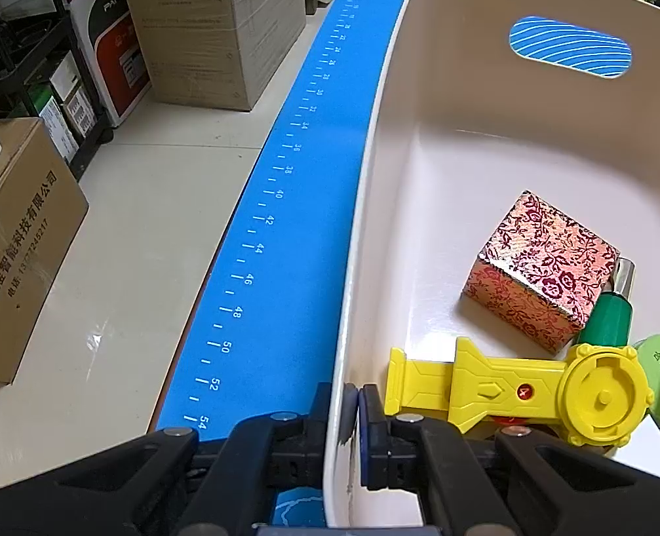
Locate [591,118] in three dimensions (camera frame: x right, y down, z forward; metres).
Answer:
(0.174, -0.102, 0.285)

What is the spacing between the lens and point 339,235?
0.893 feet

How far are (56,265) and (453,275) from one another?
78.0cm

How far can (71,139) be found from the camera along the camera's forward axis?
879 millimetres

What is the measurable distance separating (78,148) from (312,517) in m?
0.946

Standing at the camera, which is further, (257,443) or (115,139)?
(115,139)

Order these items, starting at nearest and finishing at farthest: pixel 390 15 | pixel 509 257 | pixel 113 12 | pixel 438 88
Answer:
pixel 509 257 < pixel 438 88 < pixel 390 15 < pixel 113 12

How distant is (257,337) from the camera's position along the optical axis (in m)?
0.242

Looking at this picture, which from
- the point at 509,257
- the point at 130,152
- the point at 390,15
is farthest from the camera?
the point at 130,152

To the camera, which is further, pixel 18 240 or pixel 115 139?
pixel 115 139

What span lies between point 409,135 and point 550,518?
0.830ft

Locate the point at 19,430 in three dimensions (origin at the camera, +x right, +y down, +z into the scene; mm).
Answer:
(-509, 261, 654)

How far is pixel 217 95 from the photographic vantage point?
0.995 metres

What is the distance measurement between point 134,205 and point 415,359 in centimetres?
80.0

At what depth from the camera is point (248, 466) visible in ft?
0.260

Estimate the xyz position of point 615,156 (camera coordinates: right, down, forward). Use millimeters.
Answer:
(198, -79, 295)

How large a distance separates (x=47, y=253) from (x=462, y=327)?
778mm

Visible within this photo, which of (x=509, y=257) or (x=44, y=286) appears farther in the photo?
(x=44, y=286)

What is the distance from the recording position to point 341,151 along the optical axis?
12.08 inches

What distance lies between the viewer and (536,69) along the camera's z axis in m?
0.273

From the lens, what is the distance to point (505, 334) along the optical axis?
0.236 meters

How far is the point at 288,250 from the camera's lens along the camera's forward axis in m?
0.268

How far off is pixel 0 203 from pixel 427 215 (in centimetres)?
67.5
